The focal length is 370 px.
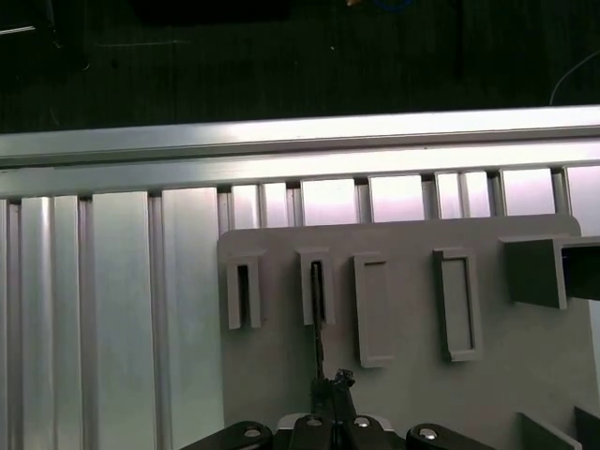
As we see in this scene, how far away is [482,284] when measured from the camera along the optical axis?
207 mm

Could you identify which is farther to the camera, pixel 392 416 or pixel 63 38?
pixel 63 38

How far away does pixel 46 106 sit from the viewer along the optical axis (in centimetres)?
96.7

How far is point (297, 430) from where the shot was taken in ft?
0.370

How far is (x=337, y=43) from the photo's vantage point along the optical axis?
3.380ft

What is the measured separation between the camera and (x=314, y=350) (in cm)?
20.1

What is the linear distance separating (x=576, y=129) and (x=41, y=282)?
0.323 metres

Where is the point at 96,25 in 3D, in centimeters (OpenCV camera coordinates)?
(-54.5, -55.0, 98.8)

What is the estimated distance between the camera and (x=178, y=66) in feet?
3.256

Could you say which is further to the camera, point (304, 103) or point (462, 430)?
point (304, 103)

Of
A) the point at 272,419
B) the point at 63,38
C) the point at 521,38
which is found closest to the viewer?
the point at 272,419

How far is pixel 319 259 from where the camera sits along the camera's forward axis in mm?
183

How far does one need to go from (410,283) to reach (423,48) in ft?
3.399

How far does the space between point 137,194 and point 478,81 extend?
3.605 ft

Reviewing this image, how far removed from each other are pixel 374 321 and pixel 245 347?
2.78 inches

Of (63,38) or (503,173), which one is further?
(63,38)

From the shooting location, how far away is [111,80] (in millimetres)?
980

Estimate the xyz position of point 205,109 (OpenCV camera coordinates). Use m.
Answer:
(-0.246, -0.321, 0.982)

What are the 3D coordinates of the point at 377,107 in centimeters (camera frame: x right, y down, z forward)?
(21.4, -33.4, 100.9)

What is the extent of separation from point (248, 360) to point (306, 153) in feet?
0.394

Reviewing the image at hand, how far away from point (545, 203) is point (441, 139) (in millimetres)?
72

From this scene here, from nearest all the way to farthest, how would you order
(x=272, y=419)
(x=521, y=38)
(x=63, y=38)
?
(x=272, y=419) → (x=63, y=38) → (x=521, y=38)

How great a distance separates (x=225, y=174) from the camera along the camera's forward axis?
211mm
